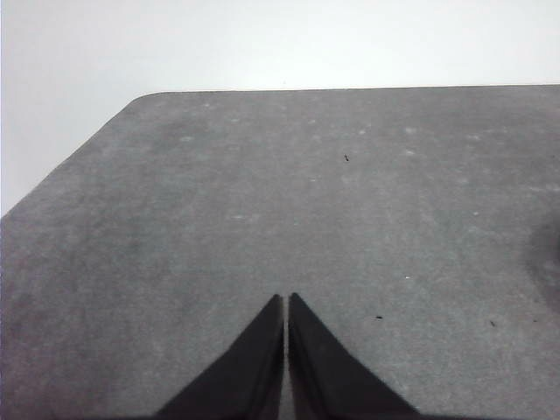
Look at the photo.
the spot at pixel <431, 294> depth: 0.28 metres
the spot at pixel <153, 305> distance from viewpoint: 0.28 metres
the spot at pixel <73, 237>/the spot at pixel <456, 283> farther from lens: the spot at pixel <73, 237>
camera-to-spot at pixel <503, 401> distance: 0.22 metres
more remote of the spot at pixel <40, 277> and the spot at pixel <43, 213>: the spot at pixel <43, 213>
